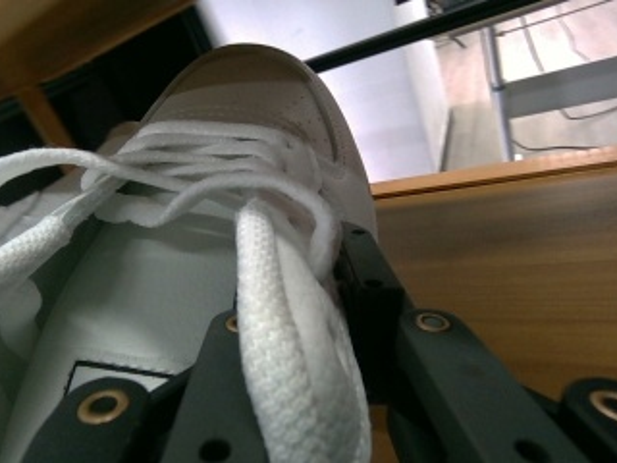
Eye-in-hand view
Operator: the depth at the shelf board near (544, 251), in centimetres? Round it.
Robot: 23 centimetres
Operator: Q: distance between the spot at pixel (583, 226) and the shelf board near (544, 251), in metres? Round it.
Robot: 0.03 metres
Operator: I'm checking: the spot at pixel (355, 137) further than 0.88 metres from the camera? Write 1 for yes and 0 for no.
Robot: 1
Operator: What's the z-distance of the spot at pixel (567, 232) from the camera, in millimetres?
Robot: 231 millimetres
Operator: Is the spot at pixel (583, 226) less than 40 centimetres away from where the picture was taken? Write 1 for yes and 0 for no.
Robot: 1
